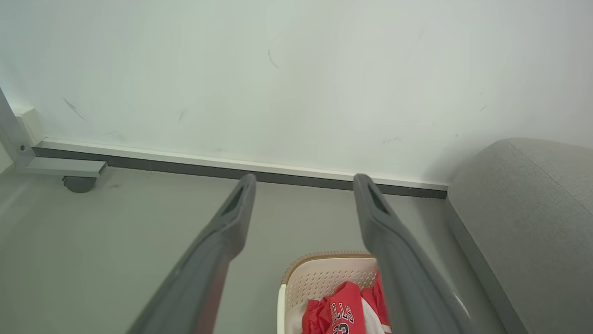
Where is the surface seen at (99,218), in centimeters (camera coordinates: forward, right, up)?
(55.2, -44.5, -11.7)

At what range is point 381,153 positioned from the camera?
0.70 m

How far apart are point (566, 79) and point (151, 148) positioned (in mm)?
1097

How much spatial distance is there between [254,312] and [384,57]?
590mm

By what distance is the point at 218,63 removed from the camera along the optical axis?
1.709 ft

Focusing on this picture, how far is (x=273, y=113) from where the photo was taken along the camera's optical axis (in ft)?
1.98

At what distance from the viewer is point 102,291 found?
448mm

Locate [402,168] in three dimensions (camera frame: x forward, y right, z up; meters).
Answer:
(0.743, 0.319, -0.005)

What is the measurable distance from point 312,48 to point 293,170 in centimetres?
33.3

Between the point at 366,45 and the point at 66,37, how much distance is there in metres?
0.62

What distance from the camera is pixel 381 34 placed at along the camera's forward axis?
0.50 meters

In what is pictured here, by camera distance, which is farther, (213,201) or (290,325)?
(213,201)

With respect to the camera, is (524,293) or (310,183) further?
(310,183)

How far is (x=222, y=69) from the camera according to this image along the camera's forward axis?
0.53 m

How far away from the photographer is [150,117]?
1.930ft

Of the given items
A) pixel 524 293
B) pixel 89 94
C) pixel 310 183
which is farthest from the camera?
pixel 310 183

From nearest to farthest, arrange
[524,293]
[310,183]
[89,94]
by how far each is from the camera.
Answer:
[524,293] < [89,94] < [310,183]

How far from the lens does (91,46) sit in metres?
0.48

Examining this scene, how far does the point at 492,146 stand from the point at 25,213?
1.09 metres

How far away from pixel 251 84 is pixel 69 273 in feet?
1.70

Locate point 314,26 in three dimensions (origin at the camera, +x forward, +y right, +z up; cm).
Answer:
(48.8, 3.6, 28.5)

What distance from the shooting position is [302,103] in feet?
1.94
